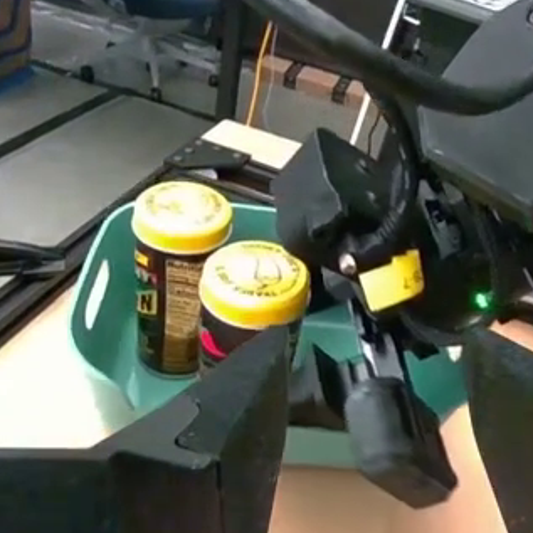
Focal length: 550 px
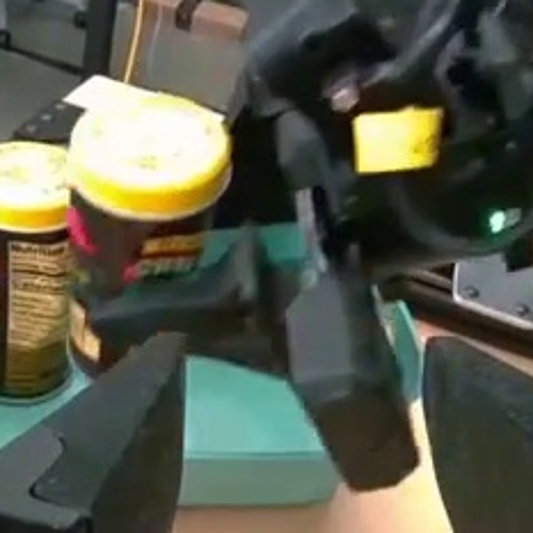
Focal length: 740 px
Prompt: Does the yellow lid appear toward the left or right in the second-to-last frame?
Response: left

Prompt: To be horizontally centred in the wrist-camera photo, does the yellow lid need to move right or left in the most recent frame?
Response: right

